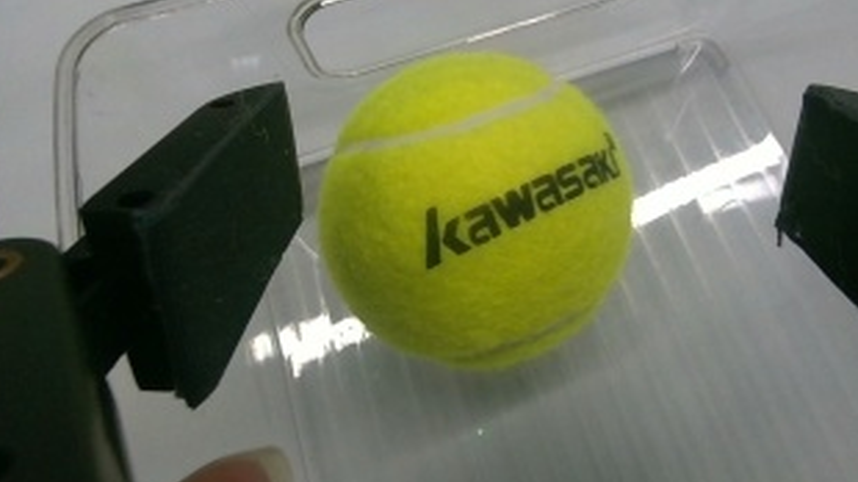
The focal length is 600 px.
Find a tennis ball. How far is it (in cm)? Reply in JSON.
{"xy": [474, 206], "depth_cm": 10.3}
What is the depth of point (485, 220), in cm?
10.3
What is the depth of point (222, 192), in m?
0.079
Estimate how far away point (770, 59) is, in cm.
18.3
